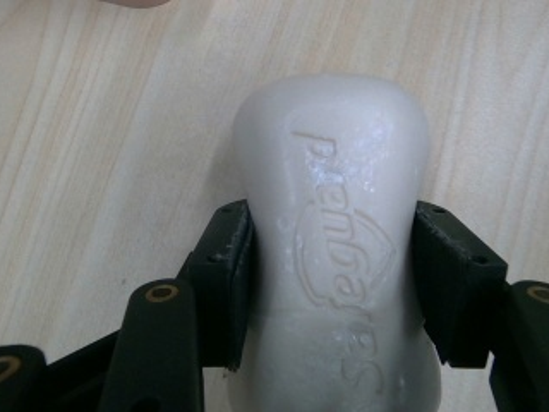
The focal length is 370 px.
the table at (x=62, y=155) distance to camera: 13 cm
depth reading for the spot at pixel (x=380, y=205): 7 cm
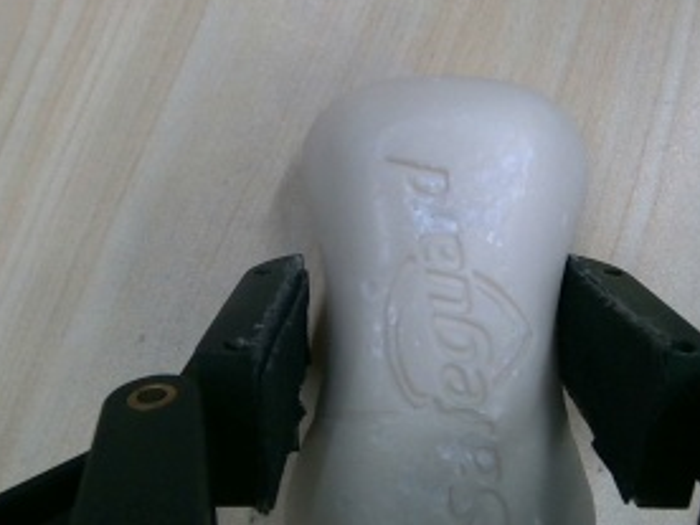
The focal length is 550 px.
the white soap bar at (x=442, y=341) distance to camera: 7 cm
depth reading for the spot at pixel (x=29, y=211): 13 cm
